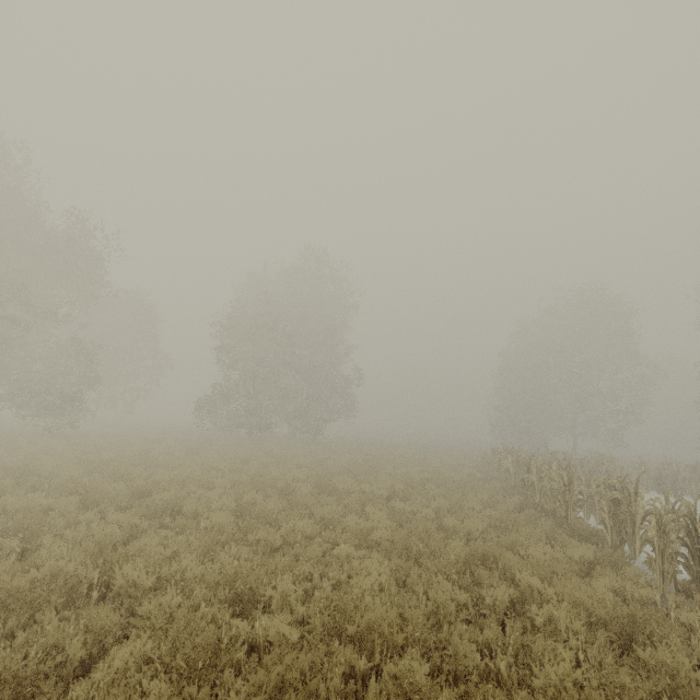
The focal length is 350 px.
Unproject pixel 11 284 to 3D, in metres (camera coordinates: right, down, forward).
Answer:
(-16.88, -3.25, 17.45)

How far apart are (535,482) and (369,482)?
563 centimetres

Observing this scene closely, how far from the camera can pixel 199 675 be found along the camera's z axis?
11.1ft

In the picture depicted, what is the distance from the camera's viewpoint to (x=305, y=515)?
343 inches

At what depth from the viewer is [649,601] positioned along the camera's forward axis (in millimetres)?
5812

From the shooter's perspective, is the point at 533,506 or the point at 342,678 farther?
the point at 533,506

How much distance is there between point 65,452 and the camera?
1485cm

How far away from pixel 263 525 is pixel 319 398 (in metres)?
23.6

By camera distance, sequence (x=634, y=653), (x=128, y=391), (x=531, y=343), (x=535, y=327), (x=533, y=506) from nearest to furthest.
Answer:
(x=634, y=653) < (x=533, y=506) < (x=128, y=391) < (x=531, y=343) < (x=535, y=327)

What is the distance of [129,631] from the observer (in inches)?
173

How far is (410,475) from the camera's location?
50.1 ft

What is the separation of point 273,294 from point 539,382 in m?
29.0

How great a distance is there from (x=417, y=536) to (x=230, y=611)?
457 cm

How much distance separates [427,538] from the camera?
7.70 m

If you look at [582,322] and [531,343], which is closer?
[582,322]

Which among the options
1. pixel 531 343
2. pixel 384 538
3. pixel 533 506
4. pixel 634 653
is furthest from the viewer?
pixel 531 343

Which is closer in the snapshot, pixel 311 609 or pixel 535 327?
pixel 311 609

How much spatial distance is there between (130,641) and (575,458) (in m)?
23.9

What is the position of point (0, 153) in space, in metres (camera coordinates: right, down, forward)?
(-22.03, -12.38, 22.06)

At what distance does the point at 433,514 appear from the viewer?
9.48m
